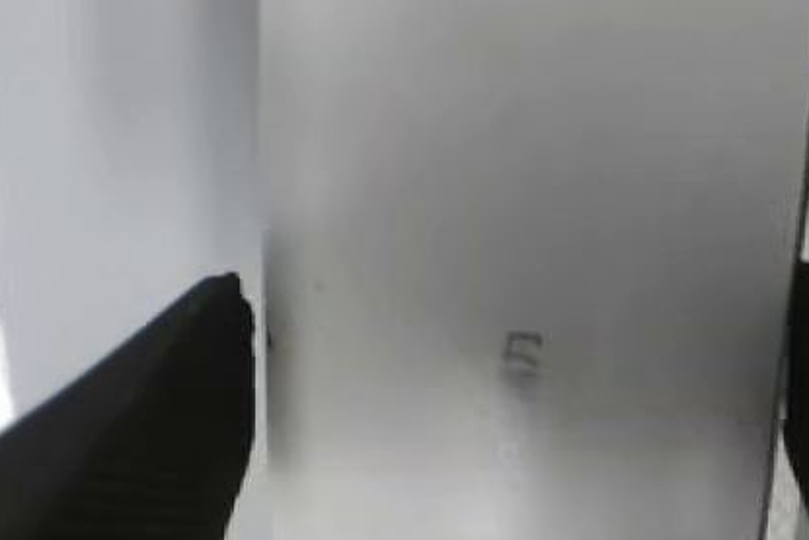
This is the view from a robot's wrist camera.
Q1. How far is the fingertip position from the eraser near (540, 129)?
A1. around 3.0 cm

